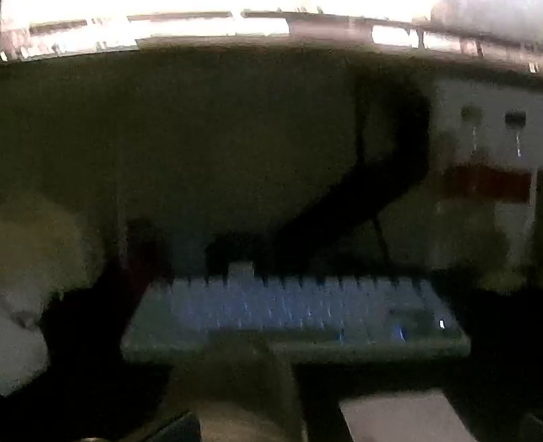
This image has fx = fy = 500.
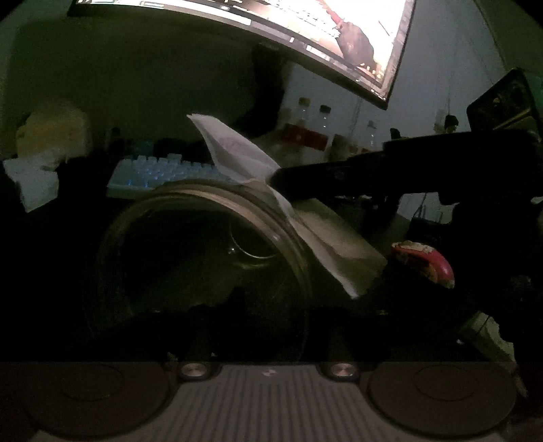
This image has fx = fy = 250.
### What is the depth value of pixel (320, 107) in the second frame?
It's about 24.9in away.

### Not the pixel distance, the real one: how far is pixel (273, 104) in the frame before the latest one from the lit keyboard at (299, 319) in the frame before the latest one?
The distance is about 12.5in.

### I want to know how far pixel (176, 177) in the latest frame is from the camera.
Estimated at 13.4in.

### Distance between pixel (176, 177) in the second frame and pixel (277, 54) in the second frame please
About 9.4in apart.

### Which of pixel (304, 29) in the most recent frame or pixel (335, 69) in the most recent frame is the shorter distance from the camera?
The closer one is pixel (304, 29) in the most recent frame.

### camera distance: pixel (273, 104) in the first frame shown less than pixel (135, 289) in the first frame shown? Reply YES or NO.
NO

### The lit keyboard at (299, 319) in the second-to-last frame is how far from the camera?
Somewhere near 17.6in.

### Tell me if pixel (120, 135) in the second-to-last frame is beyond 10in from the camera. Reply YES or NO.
YES

